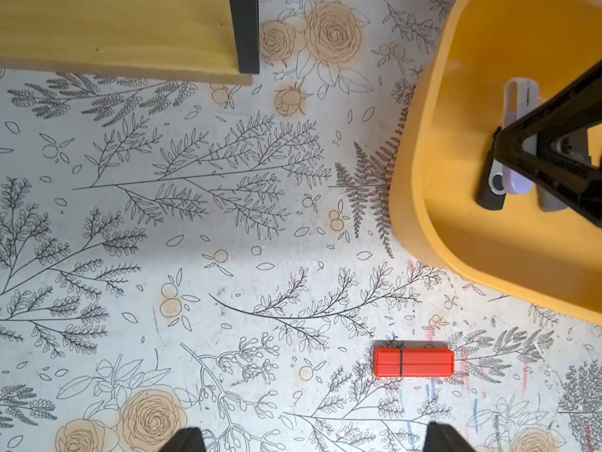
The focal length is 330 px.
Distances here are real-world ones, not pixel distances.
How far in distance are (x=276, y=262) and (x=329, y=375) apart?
7.8 centimetres

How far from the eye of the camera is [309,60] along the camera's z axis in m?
0.233

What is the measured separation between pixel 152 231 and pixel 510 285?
204 millimetres

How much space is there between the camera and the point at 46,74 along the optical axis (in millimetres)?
210

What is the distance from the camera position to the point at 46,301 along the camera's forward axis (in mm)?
195

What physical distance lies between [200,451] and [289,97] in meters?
0.197

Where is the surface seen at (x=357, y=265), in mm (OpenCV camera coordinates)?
(39, 26, 222)

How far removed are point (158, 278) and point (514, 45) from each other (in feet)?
0.886

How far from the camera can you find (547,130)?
0.165 metres

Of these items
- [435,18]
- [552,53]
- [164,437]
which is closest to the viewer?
[164,437]

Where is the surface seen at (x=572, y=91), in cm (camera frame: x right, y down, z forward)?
(11.7, -5.4, 14.4)

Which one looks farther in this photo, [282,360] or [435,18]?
[435,18]

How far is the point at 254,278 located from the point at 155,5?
6.58 inches

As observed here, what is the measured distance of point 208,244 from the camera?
0.692ft

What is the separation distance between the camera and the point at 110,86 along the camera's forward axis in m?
0.214

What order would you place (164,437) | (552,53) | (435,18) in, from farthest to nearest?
1. (435,18)
2. (552,53)
3. (164,437)

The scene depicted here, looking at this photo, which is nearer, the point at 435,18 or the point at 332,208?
the point at 332,208

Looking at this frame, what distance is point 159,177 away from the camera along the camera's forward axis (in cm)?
21.2

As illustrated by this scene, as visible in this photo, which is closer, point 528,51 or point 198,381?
point 198,381

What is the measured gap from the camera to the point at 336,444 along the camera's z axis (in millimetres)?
206

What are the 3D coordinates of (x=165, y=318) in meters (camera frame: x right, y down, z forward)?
(-0.083, 0.054, 0.203)

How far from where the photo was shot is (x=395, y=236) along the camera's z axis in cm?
22.8

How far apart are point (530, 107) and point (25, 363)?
32.3 centimetres
